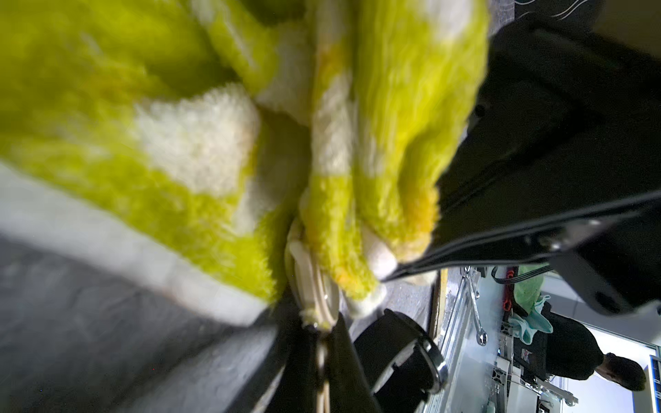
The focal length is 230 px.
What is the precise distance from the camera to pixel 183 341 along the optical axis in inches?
2.49

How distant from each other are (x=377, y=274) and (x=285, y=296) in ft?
0.119

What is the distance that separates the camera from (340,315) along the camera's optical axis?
0.087 meters

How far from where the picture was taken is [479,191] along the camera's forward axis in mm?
76

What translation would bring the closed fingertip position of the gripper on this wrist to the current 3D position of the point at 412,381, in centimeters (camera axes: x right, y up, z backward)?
(4.8, -4.5, -3.1)

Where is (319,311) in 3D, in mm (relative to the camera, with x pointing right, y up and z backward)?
(-2, -34, -73)

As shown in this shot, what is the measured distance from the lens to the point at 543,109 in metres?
0.071

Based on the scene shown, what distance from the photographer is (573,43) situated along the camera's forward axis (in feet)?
0.256

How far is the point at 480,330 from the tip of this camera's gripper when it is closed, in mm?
375

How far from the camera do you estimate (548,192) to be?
0.065 metres

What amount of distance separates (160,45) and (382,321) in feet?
0.442

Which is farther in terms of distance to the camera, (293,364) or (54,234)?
(293,364)

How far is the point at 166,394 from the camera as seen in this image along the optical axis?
61mm

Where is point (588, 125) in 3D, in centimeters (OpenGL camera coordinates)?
(7.8, 1.9, -6.8)

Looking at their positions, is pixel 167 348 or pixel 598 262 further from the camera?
pixel 598 262

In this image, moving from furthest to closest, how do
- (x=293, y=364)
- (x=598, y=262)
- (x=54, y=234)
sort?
(x=598, y=262) > (x=293, y=364) > (x=54, y=234)

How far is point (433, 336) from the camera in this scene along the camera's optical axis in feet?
0.684

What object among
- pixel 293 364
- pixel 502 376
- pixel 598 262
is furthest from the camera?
pixel 502 376

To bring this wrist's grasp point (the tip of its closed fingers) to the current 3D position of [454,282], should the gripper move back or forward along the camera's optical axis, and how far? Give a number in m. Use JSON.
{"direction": "forward", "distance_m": 0.163}

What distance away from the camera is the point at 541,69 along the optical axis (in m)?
0.076

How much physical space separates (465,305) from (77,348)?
0.360 meters

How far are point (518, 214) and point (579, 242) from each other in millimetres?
43

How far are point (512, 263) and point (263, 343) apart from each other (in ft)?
0.349

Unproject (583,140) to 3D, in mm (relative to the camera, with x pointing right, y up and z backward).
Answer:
(72, 14, -64)

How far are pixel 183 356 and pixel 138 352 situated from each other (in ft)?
0.037

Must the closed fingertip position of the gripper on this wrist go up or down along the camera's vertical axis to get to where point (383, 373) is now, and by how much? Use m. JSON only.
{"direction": "down", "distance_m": 0.024}
